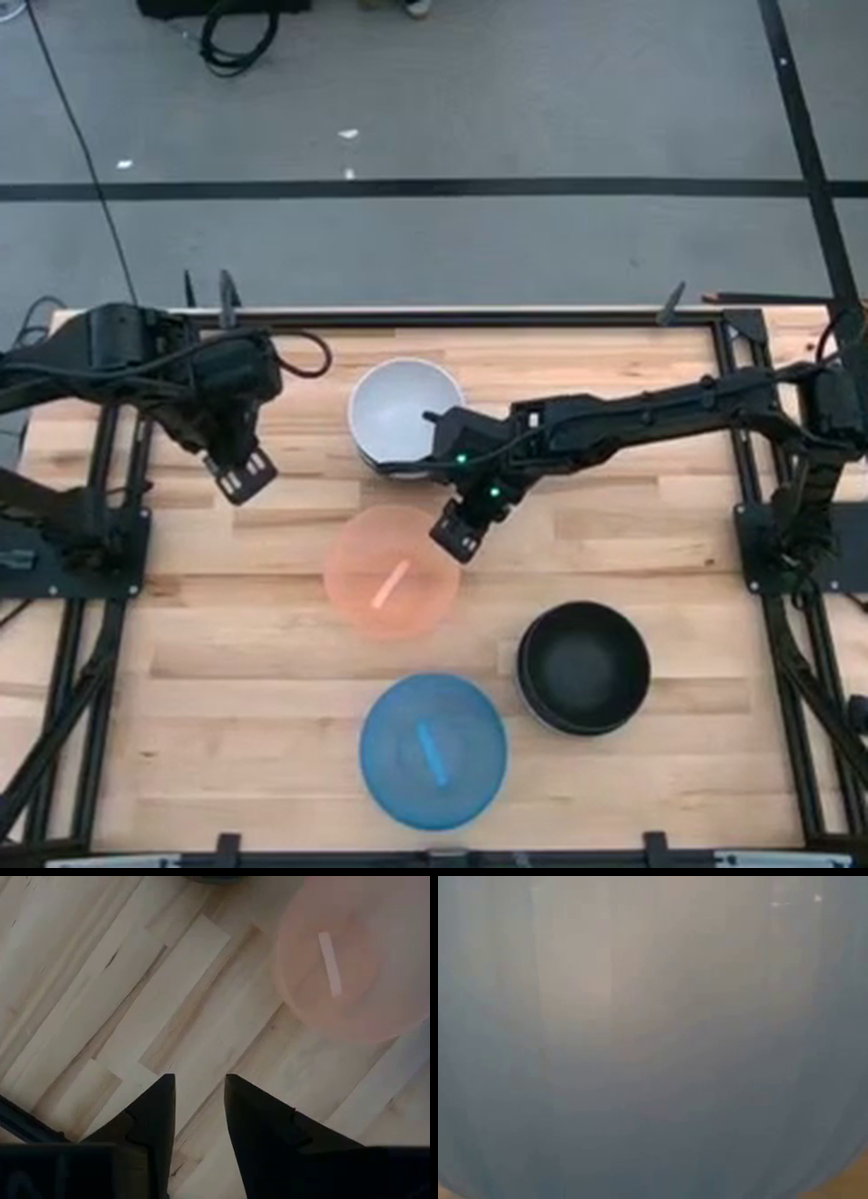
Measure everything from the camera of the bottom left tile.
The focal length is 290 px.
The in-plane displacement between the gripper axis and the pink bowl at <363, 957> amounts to 20 centimeters to the right and 3 centimeters up.
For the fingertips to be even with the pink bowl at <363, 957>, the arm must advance 25 centimeters.
